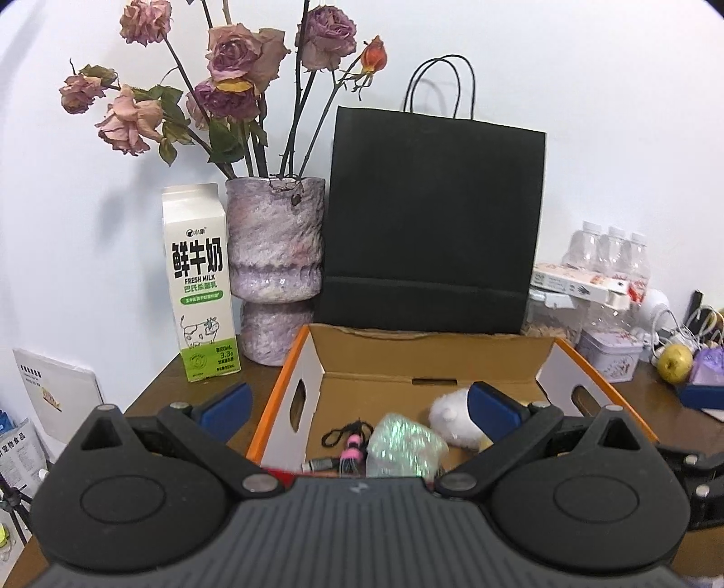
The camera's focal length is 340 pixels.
closest between pixel (x=258, y=436) and pixel (x=602, y=319): Pixel (x=258, y=436)
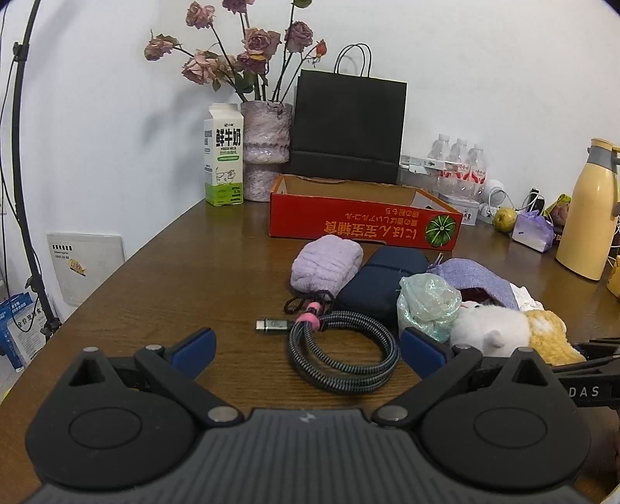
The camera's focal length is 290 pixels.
closest between pixel (x=87, y=364) and pixel (x=116, y=180): Pixel (x=87, y=364)
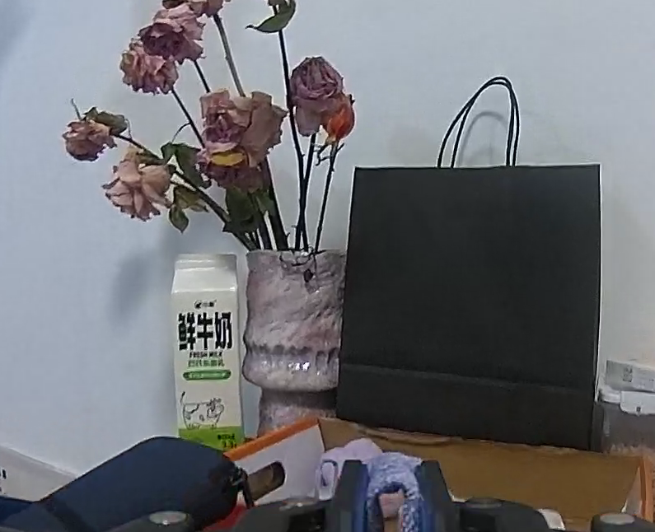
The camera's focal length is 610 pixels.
closest between pixel (x=44, y=429) and pixel (x=526, y=29): Pixel (x=526, y=29)
